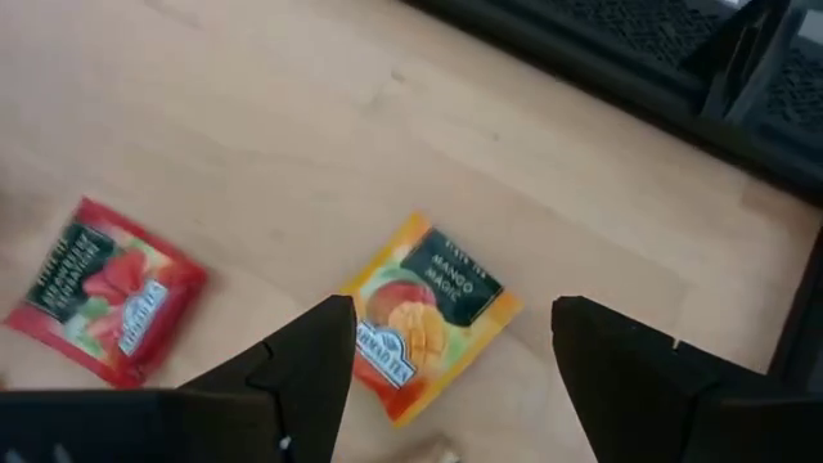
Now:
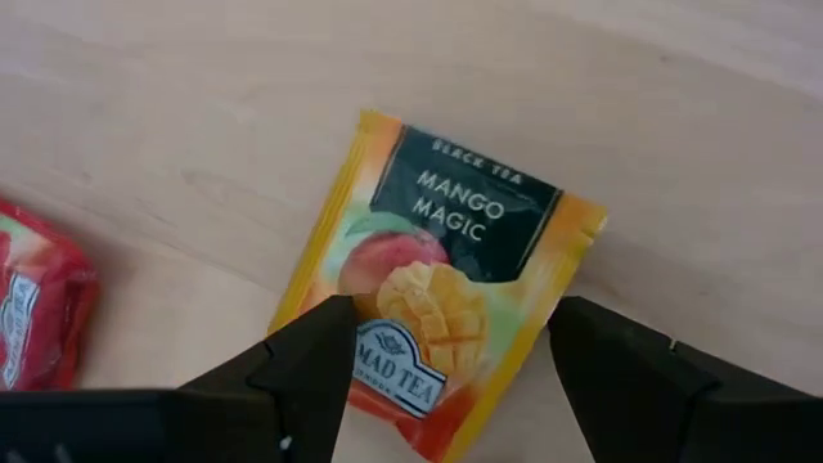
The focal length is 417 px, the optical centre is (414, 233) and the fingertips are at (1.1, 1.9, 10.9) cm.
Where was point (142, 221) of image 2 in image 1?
[233, 255]
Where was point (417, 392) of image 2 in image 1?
[398, 374]
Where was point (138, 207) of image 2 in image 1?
[235, 247]
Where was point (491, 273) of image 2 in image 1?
[456, 319]
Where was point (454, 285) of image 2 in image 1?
[435, 320]
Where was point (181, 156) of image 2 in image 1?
[271, 220]
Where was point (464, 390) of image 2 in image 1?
[423, 380]
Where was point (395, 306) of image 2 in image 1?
[399, 322]
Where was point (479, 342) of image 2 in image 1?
[439, 355]
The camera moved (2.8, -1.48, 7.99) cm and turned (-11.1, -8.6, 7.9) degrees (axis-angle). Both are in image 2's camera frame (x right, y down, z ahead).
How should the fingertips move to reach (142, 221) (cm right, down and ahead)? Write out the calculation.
In image 1: (233, 255)
Lens distortion: small
Corrected for the turn = (233, 255) rotated by (11.1, 8.6, -7.9) degrees = (302, 194)
Disparity in x = 302 - 142 = 160 px
Pixels from centre = 302 - 414 = -112 px
Depth = (focal length * move right - pixels from centre * move ahead) / disparity = (417 * 2.8 - (-112) * 7.99) / 160 = (1167.6 - (-894.88)) / 160 = 2062.48 / 160 = 12.9 cm
Right of the camera = (x - centre x) * depth / focal length = (142 - 414) * 12.9 / 417 = -8.4 cm
Down from the camera = (y - centre y) * depth / focal length = (221 - 233) * 12.9 / 417 = -0.4 cm
From the fingertips = (right, down, depth) - fingertips = (-8.4, -0.4, 12.9) - (1.1, 1.9, 10.9) = (-9.5, -2.3, 2.0) cm
Between the fingers? no
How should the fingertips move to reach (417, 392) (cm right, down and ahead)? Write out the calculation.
In image 1: (398, 374)
Lens distortion: small
Corrected for the turn = (398, 374) rotated by (11.1, 8.6, -7.9) degrees = (474, 286)
Disparity in y = 286 - 392 = -106 px
Pixels from centre = 286 - 233 = 53 px
Depth = (focal length * move down - pixels from centre * move ahead) / disparity = (417 * (-1.48) - 53 * 7.99) / (-106) = (-617.16 - 423.47) / (-106) = -1040.63 / (-106) = 9.8 cm
Right of the camera = (x - centre x) * depth / focal length = (417 - 414) * 9.8 / 417 = 0.1 cm
Down from the camera = (y - centre y) * depth / focal length = (392 - 233) * 9.8 / 417 = 3.7 cm
From the fingertips = (right, down, depth) - fingertips = (0.1, 3.7, 9.8) - (1.1, 1.9, 10.9) = (-1.0, 1.8, -1.1) cm
Between the fingers? maybe
